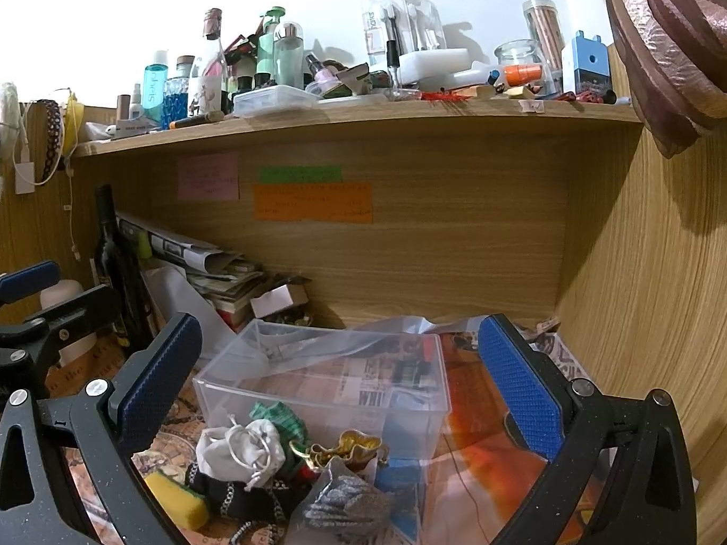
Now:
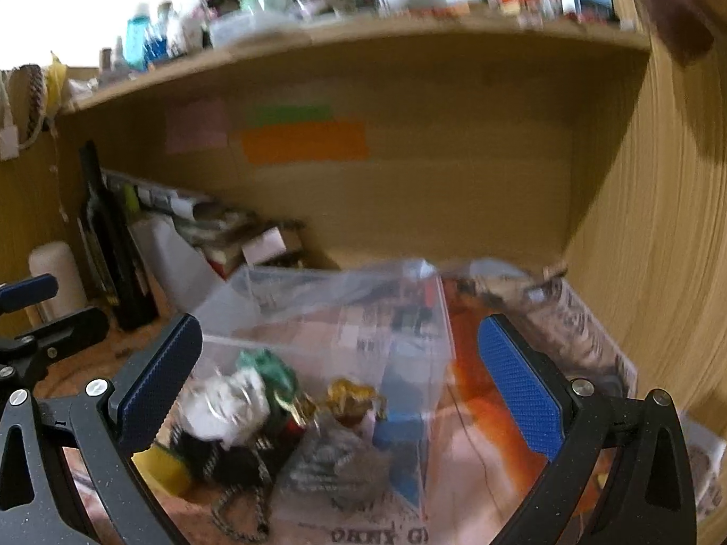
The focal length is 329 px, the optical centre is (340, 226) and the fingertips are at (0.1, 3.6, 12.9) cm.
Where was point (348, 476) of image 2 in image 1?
[355, 514]
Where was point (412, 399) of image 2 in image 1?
[411, 446]
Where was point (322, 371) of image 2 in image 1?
[326, 421]
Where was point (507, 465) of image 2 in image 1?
[497, 505]
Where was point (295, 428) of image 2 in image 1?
[308, 473]
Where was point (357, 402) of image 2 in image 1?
[364, 451]
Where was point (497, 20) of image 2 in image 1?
[502, 104]
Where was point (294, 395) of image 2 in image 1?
[306, 445]
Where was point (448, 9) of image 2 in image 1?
[456, 93]
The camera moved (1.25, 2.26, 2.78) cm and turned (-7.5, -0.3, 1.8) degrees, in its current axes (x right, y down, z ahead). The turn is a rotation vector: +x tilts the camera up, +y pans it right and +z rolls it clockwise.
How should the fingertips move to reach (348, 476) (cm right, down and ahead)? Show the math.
Same point in image 1: (355, 514)
Lens distortion: too large to triangulate
Depth ≈ 18.6 cm
Right of the camera ≈ 0.6 cm
Down from the camera ≈ 18.0 cm
From the fingertips = (right, down, depth) − fingertips = (0.6, 18.0, 18.6) − (0.1, 3.6, 12.9) = (0.5, 14.4, 5.7) cm
Is that point where the fingertips would close? no
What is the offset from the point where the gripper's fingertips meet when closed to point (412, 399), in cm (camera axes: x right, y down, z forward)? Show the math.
Same point in image 1: (411, 446)
Lens distortion: too large to triangulate
Depth ≈ 26.2 cm
Right of the camera ≈ 6.5 cm
Down from the camera ≈ 15.6 cm
From the fingertips = (right, down, depth) − fingertips = (6.5, 15.6, 26.2) − (0.1, 3.6, 12.9) = (6.4, 12.0, 13.3) cm
Is that point where the fingertips would close? no
